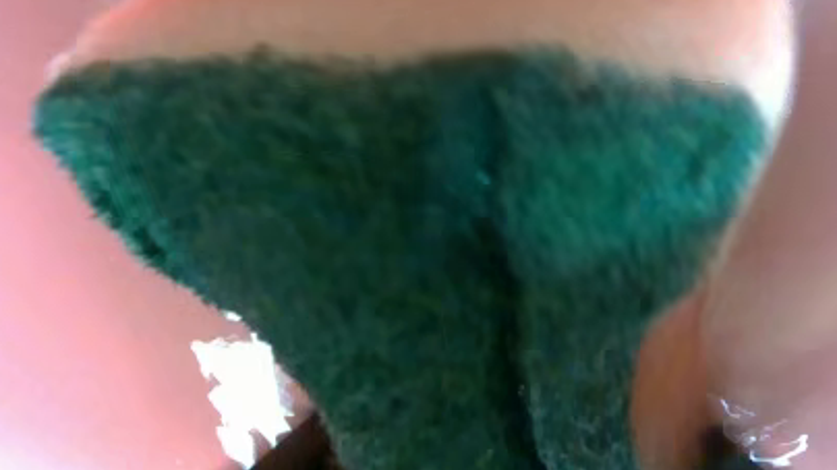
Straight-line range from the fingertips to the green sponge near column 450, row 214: 4.9 cm.
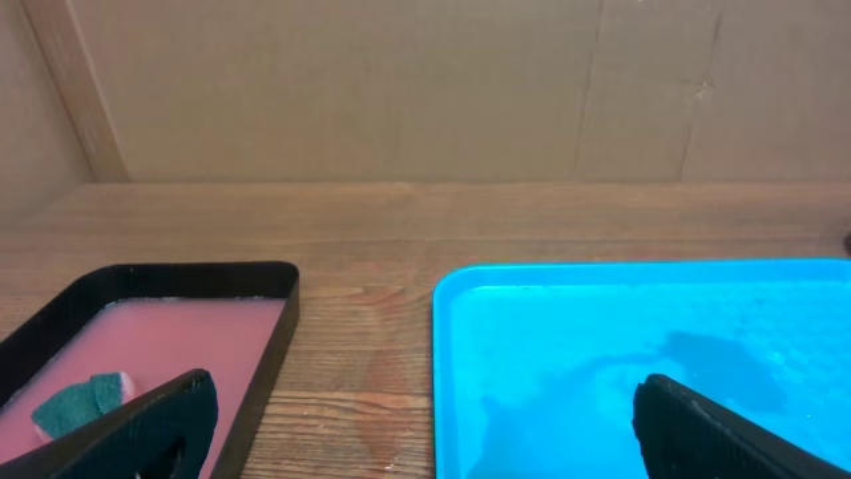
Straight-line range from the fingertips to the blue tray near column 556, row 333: 26.9 cm.
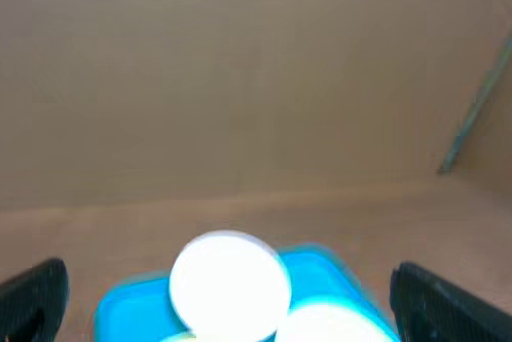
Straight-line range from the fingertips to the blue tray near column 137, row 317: 44.8 cm.
